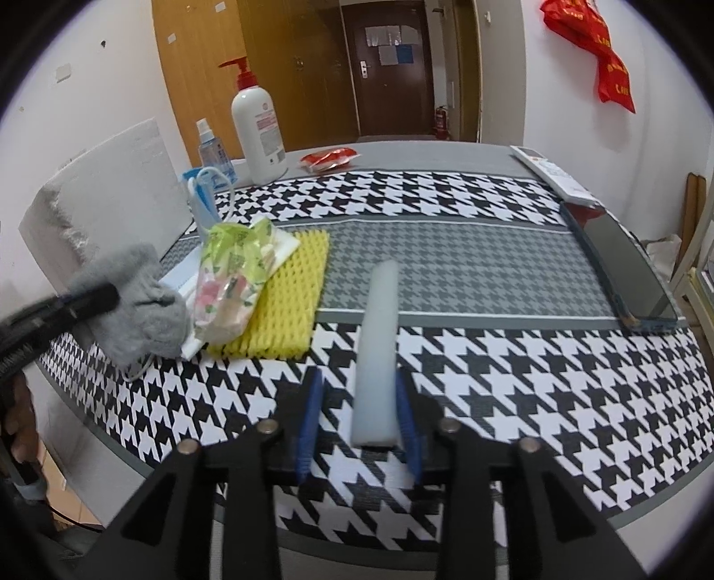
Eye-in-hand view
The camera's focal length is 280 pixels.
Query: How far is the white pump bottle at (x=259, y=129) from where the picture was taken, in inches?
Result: around 11.4 in
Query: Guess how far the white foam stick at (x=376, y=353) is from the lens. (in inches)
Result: around 5.2 in
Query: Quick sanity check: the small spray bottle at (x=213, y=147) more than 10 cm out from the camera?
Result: yes
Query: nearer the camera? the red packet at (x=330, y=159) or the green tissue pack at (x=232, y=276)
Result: the green tissue pack
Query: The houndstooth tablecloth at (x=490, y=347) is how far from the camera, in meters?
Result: around 0.136 m
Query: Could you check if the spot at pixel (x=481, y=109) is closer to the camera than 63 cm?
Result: no
